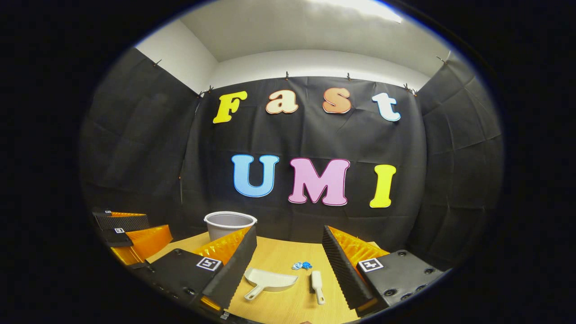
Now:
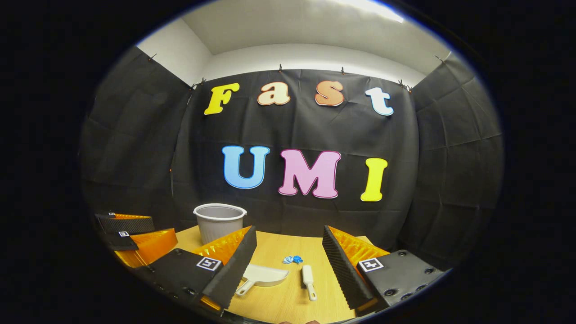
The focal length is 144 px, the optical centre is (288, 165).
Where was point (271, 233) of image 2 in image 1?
[281, 240]
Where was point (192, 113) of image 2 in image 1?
[201, 121]
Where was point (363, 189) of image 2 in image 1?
[372, 195]
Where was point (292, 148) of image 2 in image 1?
[301, 156]
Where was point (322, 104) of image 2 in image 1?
[330, 112]
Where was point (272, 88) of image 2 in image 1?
[280, 96]
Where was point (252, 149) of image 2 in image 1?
[261, 158]
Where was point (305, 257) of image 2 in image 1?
[314, 263]
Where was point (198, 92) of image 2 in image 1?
[206, 100]
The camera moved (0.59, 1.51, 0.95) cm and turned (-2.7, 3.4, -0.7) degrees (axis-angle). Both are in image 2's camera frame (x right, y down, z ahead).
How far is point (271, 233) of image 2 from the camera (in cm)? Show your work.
Same point in image 1: (281, 240)
Lens distortion: too large to triangulate
Estimated depth ≈ 81.5 cm
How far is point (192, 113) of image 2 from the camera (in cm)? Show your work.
Same point in image 1: (201, 121)
Lens distortion: too large to triangulate
Estimated depth ≈ 92.1 cm
